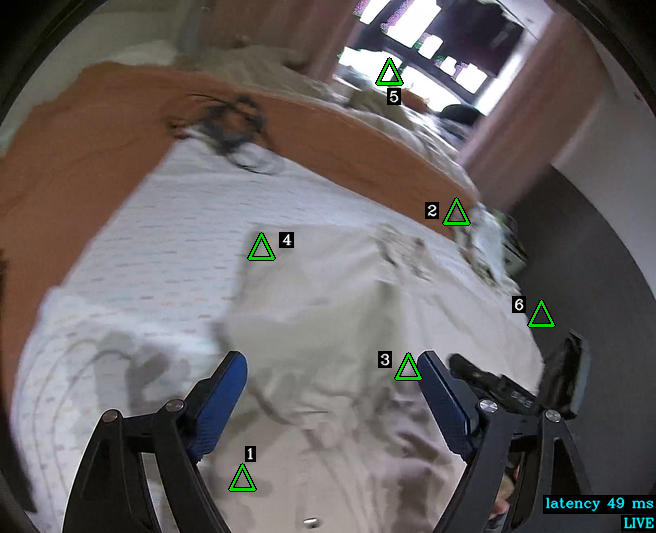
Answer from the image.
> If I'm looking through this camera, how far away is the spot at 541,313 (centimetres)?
About 125.6 cm from the camera.
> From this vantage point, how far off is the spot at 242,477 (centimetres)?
18.1 cm or so.
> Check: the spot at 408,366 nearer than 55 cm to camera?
yes
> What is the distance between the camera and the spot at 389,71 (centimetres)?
Estimated at 153.9 cm.
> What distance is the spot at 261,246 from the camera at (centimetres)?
The spot at 261,246 sits about 39.4 cm away.
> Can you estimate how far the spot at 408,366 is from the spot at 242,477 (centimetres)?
That's roughly 29.2 cm.
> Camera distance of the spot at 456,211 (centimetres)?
The depth is 83.1 cm.
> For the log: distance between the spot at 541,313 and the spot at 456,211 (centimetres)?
Just about 117.1 cm.
